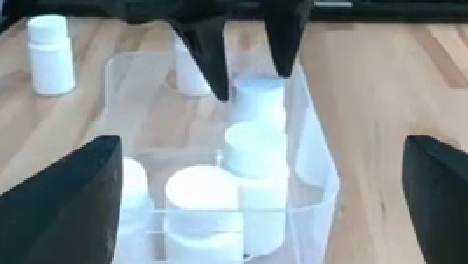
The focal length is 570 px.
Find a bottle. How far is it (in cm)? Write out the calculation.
Position in the image: (48, 28)
Edges: (46, 14), (55, 94)
Size in pixels = √((55 − 46)² + (94 − 14)²) = 81 px
True size ≈ 7.6 cm
Distance from the camera = focal length × true size ÷ size in pixels = 570 × 7.6 ÷ 81 = 53.5 cm
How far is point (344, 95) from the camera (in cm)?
53.5
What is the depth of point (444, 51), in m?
0.631
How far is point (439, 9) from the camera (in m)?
0.733
